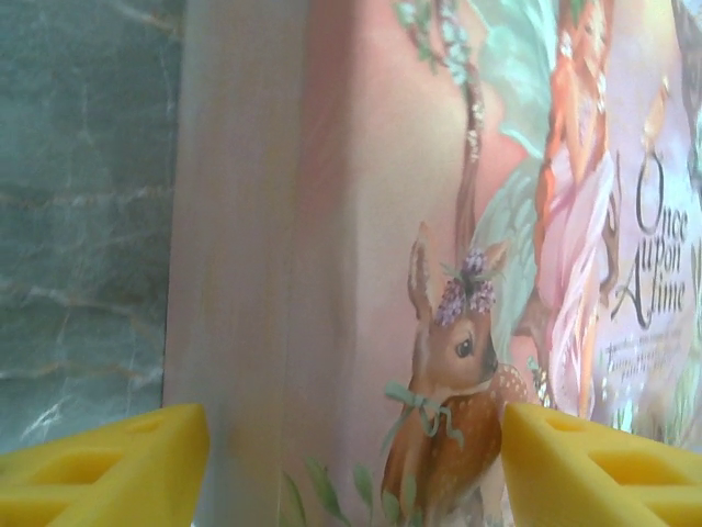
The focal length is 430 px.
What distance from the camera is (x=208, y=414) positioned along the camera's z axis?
0.321ft

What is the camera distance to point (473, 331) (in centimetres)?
8.2

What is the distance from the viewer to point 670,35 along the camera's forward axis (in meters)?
0.14

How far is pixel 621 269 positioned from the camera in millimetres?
127

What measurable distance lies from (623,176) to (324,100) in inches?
3.98

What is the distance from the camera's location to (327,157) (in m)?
0.07

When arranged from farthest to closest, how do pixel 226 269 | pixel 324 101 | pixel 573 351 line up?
pixel 573 351
pixel 226 269
pixel 324 101

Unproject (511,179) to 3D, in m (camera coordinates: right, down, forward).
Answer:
(0.033, -0.017, 0.086)

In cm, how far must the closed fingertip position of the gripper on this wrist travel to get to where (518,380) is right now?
3.8

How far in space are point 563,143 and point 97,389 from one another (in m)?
0.14

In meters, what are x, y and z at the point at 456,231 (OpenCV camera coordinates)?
(0.020, -0.006, 0.077)

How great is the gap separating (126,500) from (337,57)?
7.3 centimetres

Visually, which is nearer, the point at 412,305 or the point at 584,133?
the point at 412,305

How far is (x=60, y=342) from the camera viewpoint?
112mm

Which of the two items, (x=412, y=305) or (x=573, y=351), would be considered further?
(x=573, y=351)

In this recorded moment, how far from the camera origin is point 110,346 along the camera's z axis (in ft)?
0.39

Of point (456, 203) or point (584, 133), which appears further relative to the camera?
point (584, 133)

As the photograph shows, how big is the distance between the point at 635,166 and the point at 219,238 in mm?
123

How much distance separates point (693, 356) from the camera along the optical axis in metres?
0.19

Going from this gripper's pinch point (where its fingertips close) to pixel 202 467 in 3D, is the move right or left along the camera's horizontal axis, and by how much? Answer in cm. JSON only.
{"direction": "left", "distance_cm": 3.3}

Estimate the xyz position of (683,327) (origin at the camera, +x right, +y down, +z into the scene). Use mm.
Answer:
(138, 26, 175)

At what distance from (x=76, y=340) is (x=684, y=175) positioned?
21.2 cm

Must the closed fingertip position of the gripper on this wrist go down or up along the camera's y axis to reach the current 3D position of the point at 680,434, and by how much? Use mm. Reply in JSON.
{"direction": "down", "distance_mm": 38}

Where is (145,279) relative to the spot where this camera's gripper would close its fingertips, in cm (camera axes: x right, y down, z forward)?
(-5.9, -3.0, 3.1)

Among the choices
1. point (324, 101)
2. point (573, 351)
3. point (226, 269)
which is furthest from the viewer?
point (573, 351)

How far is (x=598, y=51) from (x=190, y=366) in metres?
0.13

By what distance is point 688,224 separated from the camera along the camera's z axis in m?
0.17
